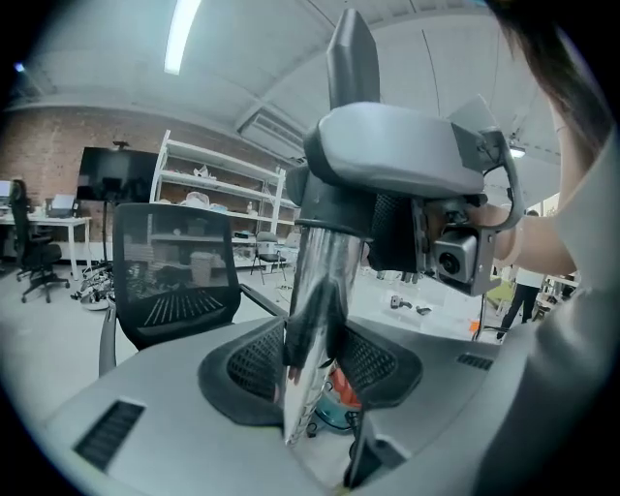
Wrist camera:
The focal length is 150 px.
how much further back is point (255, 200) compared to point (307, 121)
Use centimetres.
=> 81 cm.
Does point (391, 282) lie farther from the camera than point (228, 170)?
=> Yes.
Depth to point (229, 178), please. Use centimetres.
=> 267 cm.
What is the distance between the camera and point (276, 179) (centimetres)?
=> 299 cm.
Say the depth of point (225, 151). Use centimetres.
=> 248 cm.
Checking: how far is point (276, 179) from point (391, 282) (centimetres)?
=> 396 cm.
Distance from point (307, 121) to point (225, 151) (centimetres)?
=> 177 cm.
